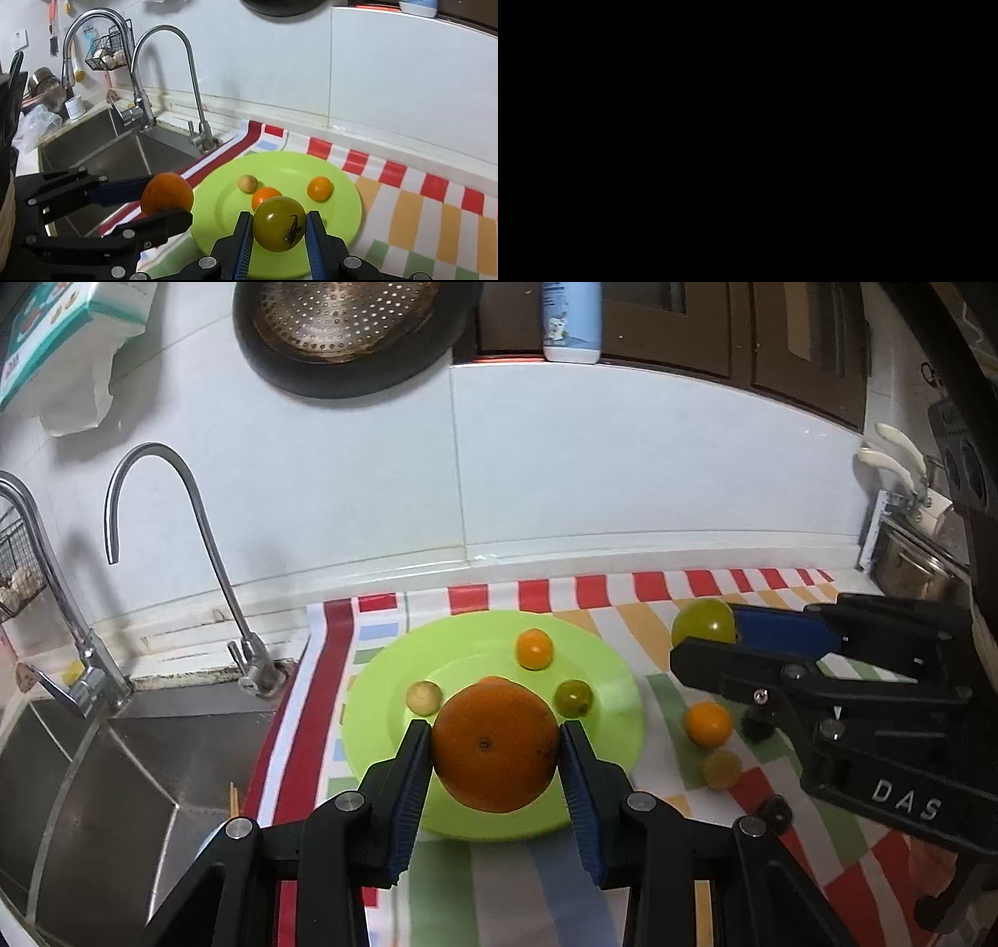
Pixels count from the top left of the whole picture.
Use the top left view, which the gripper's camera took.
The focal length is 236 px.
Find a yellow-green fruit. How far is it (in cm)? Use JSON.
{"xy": [279, 223], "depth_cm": 10.6}
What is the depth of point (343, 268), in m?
0.072
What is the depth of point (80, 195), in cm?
11.9
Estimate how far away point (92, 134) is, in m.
0.712
